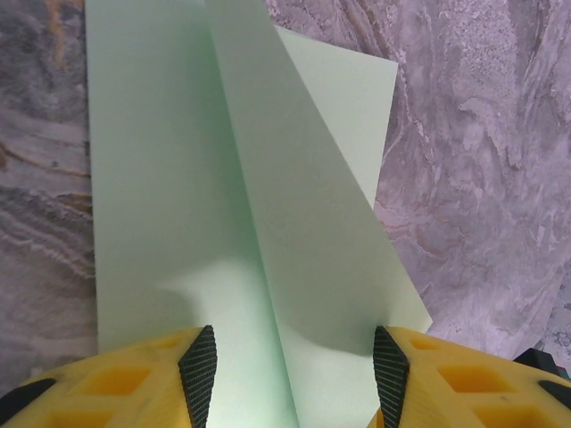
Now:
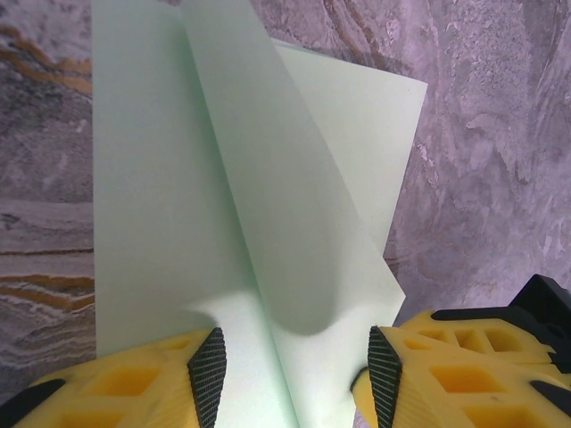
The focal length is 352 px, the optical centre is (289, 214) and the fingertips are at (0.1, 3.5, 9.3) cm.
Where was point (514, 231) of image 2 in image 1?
[507, 216]
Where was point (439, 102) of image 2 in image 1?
[433, 83]
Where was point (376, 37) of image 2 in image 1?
[378, 19]
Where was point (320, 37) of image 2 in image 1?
[331, 16]
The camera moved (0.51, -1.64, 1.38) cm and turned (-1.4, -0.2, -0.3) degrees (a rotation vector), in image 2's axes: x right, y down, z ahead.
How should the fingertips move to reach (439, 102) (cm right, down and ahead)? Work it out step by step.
In image 1: (433, 83)
Lens distortion: small
With the camera's turn undone = (433, 83) rotated by (1.4, 0.2, 0.3) degrees = (437, 74)
Shift in y = 74 - 102 = -28 px
Pixels from centre = 74 - 214 = -140 px
Depth = (focal length * move down - pixels from centre * move ahead) / shift = (352 * (-1.64) - (-140) * 1.38) / (-28) = (-577.28 - (-193.2)) / (-28) = -384.08 / (-28) = 13.7 cm
Right of the camera = (x - centre x) * depth / focal length = (439 - 289) * 13.7 / 352 = 5.8 cm
Down from the camera = (y - centre y) * depth / focal length = (102 - 214) * 13.7 / 352 = -4.4 cm
From the fingertips = (right, down, depth) - fingertips = (5.8, -4.4, 13.7) - (0.1, 3.5, 9.3) = (5.7, -7.9, 4.4) cm
Would closing now pinch that exact spot? no
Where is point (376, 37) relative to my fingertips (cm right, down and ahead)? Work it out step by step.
In image 1: (378, 19)
Lens distortion: small
With the camera's turn undone = (378, 19) rotated by (1.4, 0.2, 0.3) degrees = (382, 8)
Shift in y = 8 - 37 = -29 px
Pixels from centre = 8 - 214 = -206 px
Depth = (focal length * move down - pixels from centre * move ahead) / shift = (352 * (-1.64) - (-206) * 1.38) / (-29) = (-577.28 - (-284.28)) / (-29) = -293 / (-29) = 10.1 cm
Right of the camera = (x - centre x) * depth / focal length = (376 - 289) * 10.1 / 352 = 2.5 cm
Down from the camera = (y - centre y) * depth / focal length = (37 - 214) * 10.1 / 352 = -5.1 cm
From the fingertips = (right, down, depth) - fingertips = (2.5, -5.1, 10.1) - (0.1, 3.5, 9.3) = (2.4, -8.6, 0.8) cm
Would closing now pinch that exact spot? no
